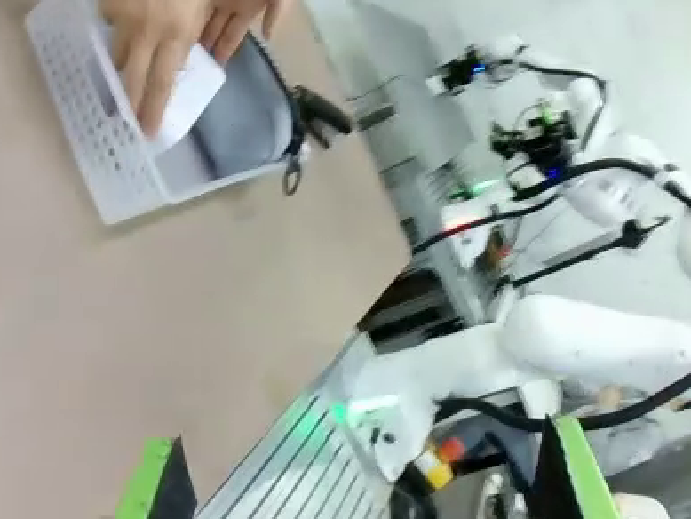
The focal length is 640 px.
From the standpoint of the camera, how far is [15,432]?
35.0cm

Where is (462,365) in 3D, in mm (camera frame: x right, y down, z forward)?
(179, 160, 961)

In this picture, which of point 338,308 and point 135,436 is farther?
point 338,308

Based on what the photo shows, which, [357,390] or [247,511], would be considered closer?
[247,511]

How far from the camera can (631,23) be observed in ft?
9.52

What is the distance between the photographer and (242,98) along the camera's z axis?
63.0 centimetres

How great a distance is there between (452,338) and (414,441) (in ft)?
0.61

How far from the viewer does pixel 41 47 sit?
46.6 cm

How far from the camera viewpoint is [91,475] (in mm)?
390

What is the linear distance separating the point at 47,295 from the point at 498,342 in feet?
2.25

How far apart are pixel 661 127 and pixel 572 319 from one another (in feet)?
8.63

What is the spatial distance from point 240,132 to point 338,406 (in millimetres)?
524

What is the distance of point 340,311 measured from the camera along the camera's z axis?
2.673ft

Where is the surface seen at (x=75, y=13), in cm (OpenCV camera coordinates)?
(-20.6, -18.9, 43.9)

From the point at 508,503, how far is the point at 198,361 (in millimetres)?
927

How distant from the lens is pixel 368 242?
0.98 metres

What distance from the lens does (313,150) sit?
918 mm

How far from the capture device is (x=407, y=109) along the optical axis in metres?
1.96

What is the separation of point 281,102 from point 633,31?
2920 mm

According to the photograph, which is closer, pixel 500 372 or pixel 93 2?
pixel 93 2

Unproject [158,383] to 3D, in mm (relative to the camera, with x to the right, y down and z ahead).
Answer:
(-145, 97, 484)

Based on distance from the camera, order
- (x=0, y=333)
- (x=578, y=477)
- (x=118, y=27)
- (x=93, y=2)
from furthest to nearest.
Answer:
(x=93, y=2)
(x=118, y=27)
(x=0, y=333)
(x=578, y=477)

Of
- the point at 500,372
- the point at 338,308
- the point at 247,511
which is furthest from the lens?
the point at 500,372
